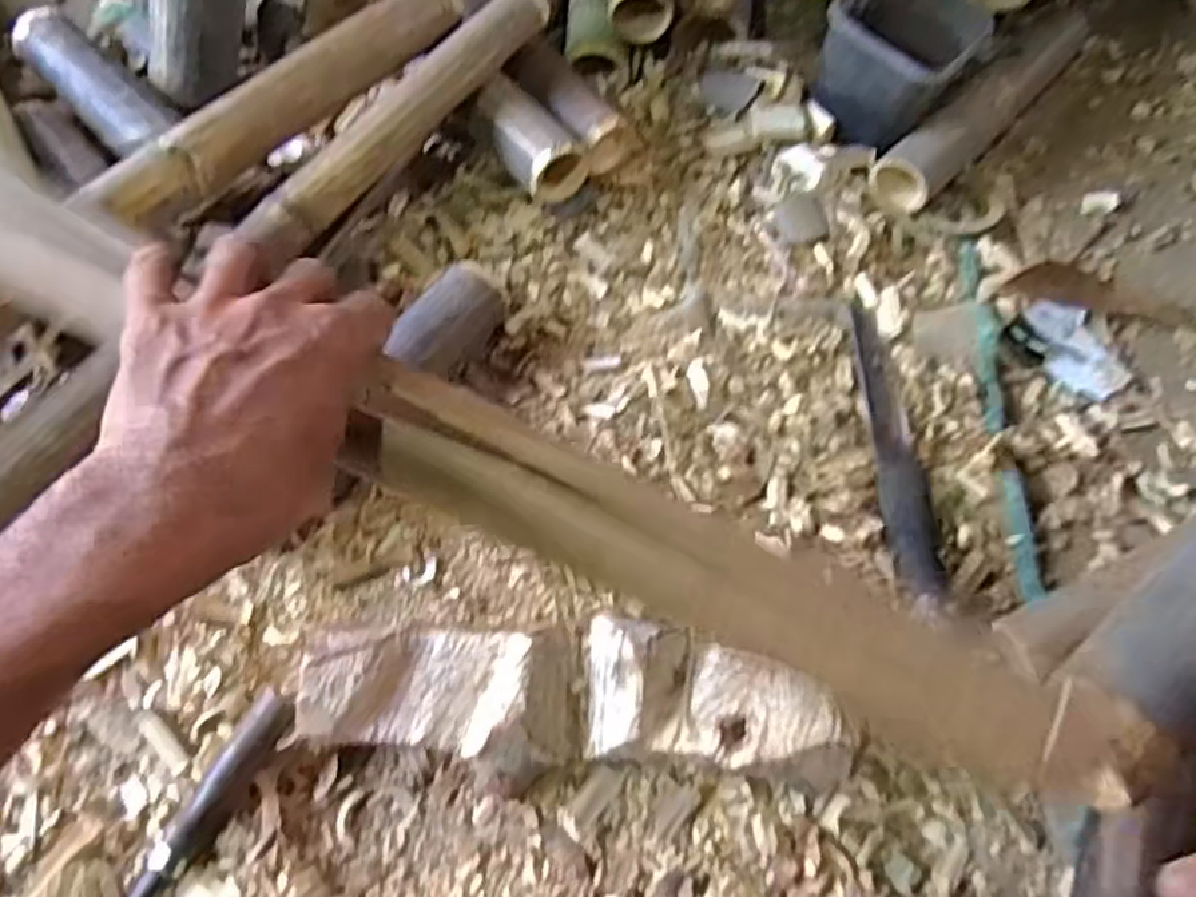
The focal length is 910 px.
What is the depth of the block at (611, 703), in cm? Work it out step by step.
Opposite edges: (292, 735), (852, 728)
Physical span ≈ 34.3 cm
Span in pixels = √((852 − 292)² + (735 − 728)²) = 560 px
Distance = focal length × physical span / span in pixels = 910 × 34.3 / 560 = 55.7 cm
